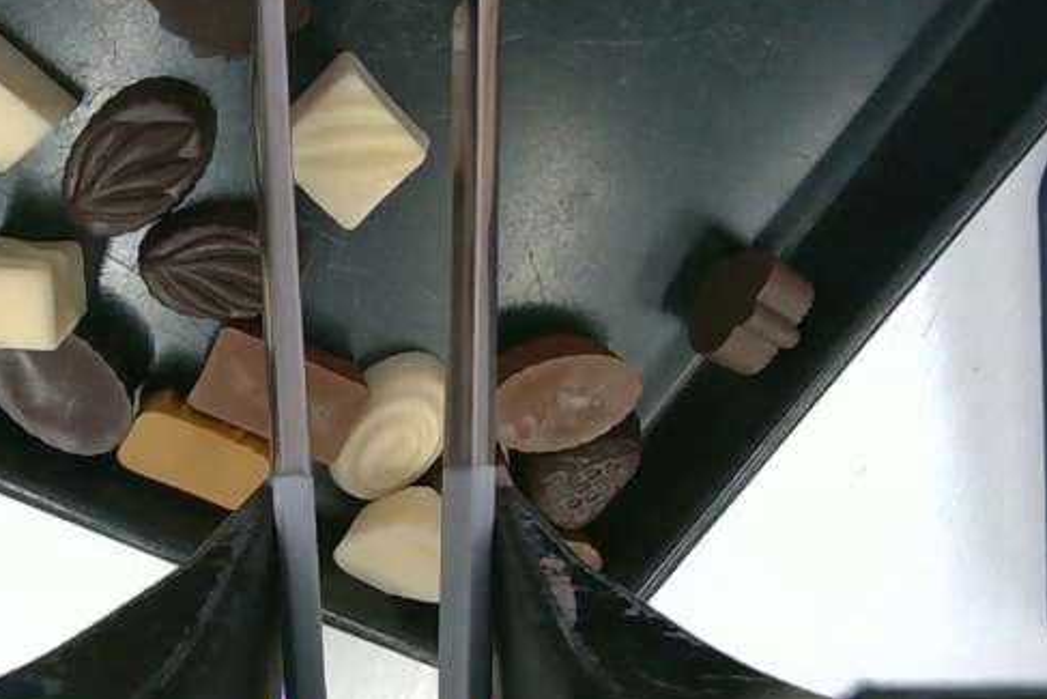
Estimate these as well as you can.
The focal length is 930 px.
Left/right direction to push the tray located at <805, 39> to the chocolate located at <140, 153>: left.
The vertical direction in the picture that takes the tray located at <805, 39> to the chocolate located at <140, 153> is down.
